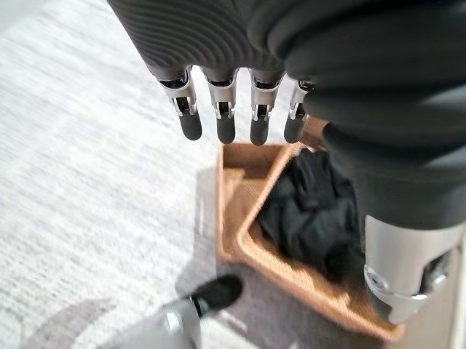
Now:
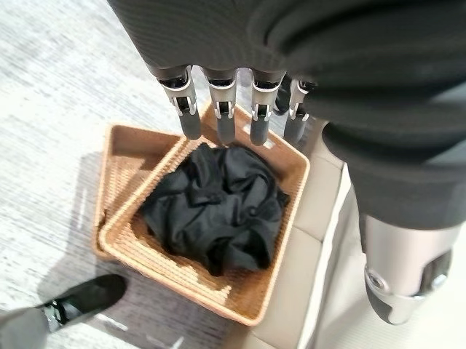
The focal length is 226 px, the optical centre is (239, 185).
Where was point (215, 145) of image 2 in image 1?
[315, 150]
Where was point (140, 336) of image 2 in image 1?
[258, 336]
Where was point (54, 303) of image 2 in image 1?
[191, 298]
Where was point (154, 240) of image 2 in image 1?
[269, 243]
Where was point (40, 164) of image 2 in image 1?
[168, 182]
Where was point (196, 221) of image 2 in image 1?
[309, 225]
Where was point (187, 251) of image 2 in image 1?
[303, 255]
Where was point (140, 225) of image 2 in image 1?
[256, 229]
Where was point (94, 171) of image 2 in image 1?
[207, 184]
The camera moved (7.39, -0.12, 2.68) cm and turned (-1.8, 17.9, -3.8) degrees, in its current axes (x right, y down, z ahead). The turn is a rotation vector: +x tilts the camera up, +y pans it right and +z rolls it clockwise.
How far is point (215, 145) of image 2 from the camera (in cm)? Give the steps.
Same point in image 1: (315, 150)
Lens distortion: small
Without the rotation = (315, 150) rotated by (1.8, -17.9, 3.8) degrees = (244, 147)
Disparity in x = 244 - 215 = 29 px
Pixels from centre = 244 - 239 = 5 px
Depth = (focal length × move right - pixels from centre × move ahead) / disparity = (226 × 7.39 - 5 × 2.68) / 29 = (1670.14 - 13.4) / 29 = 1656.74 / 29 = 57.1 cm
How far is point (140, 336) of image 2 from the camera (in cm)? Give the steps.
Same point in image 1: (258, 336)
Lens distortion: small
Without the rotation = (258, 336) rotated by (1.8, -17.9, 3.8) degrees = (177, 329)
Disparity in x = 177 - 140 = 37 px
Pixels from centre = 177 - 239 = -62 px
Depth = (focal length × move right - pixels from centre × move ahead) / disparity = (226 × 7.39 - (-62) × 2.68) / 37 = (1670.14 - (-166.16)) / 37 = 1836.3 / 37 = 49.6 cm
